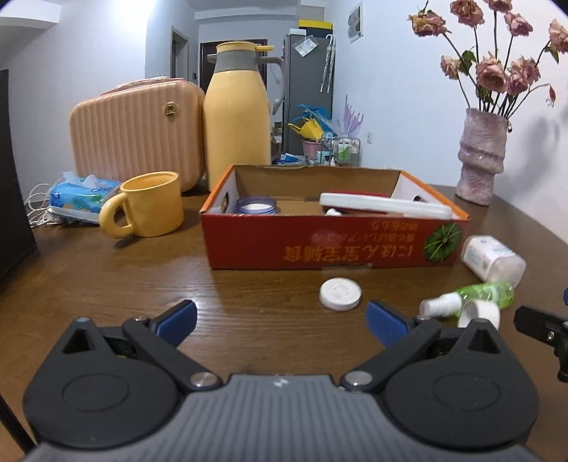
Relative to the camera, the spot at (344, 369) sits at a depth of 18.9 cm.
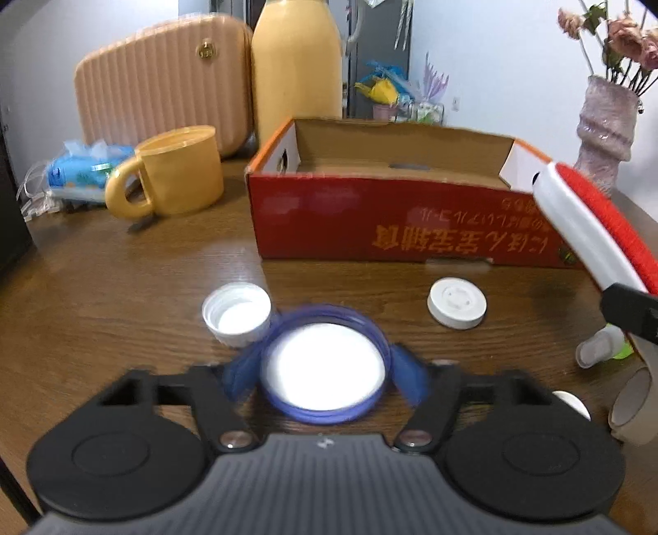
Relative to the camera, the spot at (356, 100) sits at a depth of 266.1 cm.
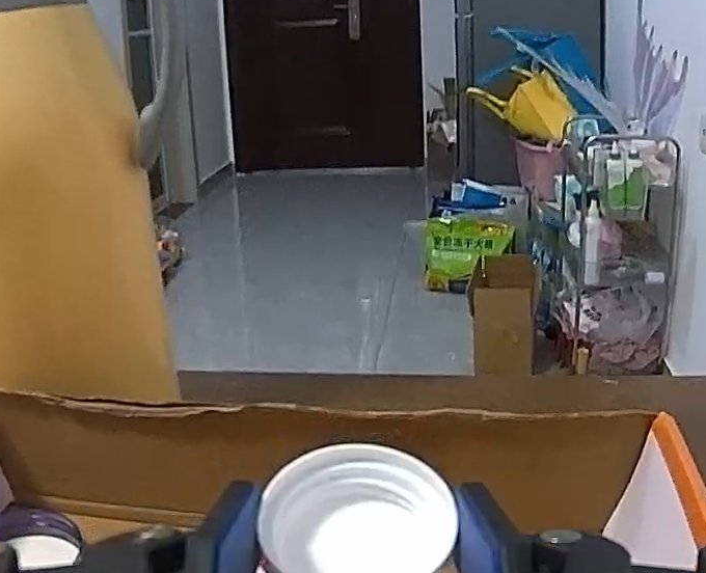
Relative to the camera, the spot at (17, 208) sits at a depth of 36.5 cm.
